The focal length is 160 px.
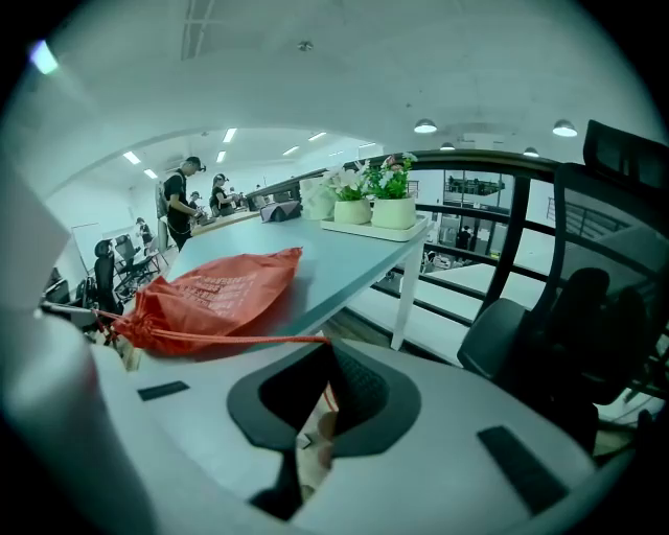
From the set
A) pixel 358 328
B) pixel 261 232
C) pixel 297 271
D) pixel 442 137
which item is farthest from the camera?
pixel 442 137

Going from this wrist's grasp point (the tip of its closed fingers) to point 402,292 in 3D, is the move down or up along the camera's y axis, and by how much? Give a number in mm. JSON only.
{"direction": "down", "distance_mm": 75}

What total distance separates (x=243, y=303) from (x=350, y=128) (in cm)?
421.2

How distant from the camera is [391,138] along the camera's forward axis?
3.78 metres

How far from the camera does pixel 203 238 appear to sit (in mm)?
759

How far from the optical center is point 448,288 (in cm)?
65.3

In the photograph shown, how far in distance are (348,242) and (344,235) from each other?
0.06 m

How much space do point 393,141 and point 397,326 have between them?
17.558ft

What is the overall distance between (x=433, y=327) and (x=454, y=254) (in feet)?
1.59

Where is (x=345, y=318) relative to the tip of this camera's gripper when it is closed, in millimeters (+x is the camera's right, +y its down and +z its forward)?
(98, 354, 1012)

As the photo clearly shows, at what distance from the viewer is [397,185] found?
32.4cm

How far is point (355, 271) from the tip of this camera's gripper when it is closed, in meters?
0.17

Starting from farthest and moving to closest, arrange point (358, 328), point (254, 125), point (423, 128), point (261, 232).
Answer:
1. point (423, 128)
2. point (254, 125)
3. point (358, 328)
4. point (261, 232)

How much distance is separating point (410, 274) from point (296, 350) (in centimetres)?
61.0

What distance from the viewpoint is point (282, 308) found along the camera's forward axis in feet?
0.66

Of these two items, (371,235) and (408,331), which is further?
(408,331)

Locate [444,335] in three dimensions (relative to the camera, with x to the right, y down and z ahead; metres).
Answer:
(0.638, 0.418, 0.743)

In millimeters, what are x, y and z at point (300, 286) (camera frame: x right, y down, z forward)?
(-51, 38, 242)

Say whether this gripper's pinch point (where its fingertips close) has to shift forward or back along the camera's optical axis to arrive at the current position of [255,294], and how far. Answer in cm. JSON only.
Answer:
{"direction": "forward", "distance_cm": 8.2}

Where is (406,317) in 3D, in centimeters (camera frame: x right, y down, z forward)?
(35.2, 26.3, 69.9)

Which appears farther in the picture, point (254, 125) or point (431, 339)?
point (254, 125)

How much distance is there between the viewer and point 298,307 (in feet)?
0.65

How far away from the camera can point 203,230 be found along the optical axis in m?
1.24

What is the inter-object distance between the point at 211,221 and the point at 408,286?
2249mm

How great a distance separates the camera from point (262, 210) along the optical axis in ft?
2.82

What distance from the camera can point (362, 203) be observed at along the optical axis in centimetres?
46.8

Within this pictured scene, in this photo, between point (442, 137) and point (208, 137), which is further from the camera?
point (442, 137)
